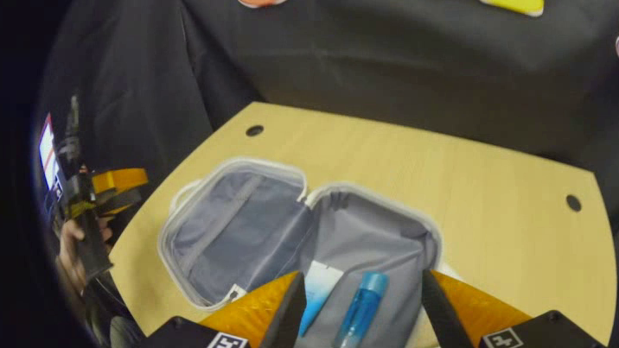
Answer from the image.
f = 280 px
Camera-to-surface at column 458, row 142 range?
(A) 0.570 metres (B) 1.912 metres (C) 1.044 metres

A

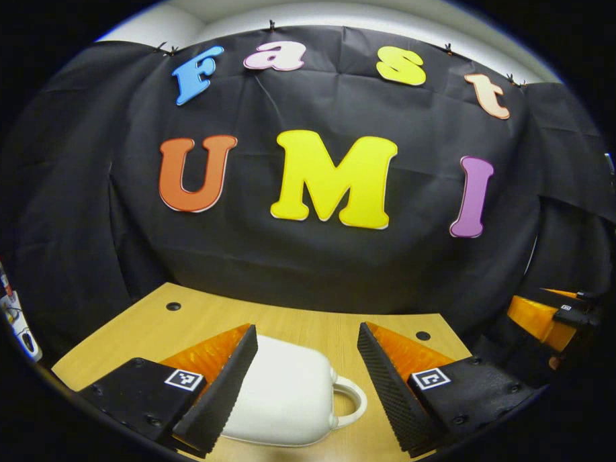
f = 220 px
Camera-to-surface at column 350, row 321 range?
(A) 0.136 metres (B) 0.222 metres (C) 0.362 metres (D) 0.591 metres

D

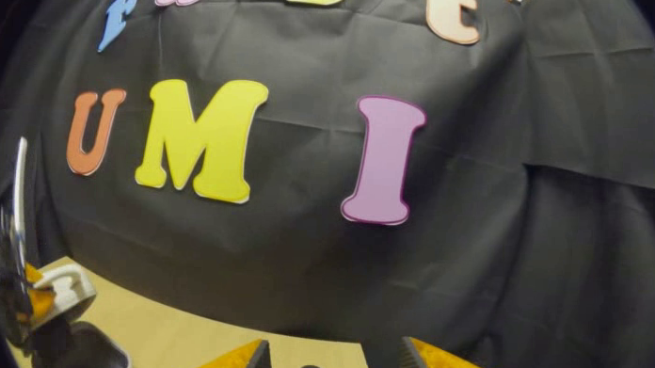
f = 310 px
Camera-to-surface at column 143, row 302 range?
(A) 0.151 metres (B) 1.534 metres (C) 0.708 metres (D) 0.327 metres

C

